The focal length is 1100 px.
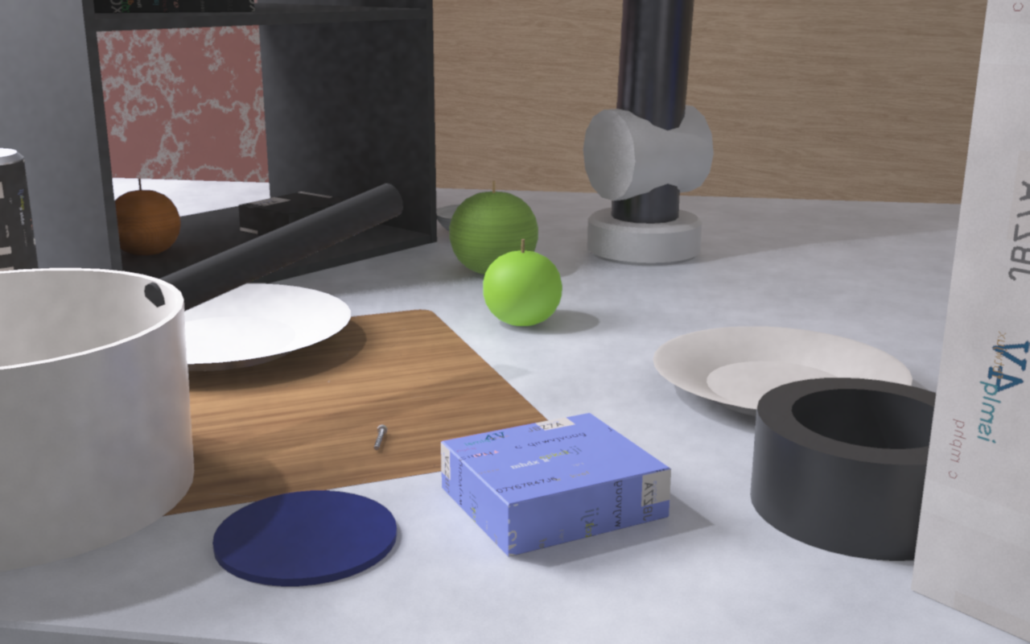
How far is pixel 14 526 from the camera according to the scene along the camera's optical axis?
0.48 metres

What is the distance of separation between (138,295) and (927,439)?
42.5 centimetres

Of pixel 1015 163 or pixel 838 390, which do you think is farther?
pixel 838 390

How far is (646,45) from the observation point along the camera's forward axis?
954 millimetres

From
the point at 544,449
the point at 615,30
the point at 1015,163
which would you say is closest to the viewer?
the point at 1015,163

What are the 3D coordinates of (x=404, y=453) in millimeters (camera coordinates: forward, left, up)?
(607, 61, -73)

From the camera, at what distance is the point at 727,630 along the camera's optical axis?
44.6 centimetres

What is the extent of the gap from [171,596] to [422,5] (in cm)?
68.1

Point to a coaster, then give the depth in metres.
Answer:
(304, 538), 0.509 metres

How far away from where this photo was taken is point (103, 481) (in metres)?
0.50

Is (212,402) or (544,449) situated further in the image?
(212,402)

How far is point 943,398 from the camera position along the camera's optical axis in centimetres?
44.5

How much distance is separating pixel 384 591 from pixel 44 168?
21.46 inches

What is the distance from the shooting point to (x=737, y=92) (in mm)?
3265

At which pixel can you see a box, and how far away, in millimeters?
[554, 482], 513 millimeters

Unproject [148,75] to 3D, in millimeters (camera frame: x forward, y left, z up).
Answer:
(3448, 1154, 776)

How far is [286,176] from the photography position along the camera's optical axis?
1.20 m

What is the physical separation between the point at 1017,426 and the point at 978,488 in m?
0.03

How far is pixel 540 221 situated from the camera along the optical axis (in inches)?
46.05
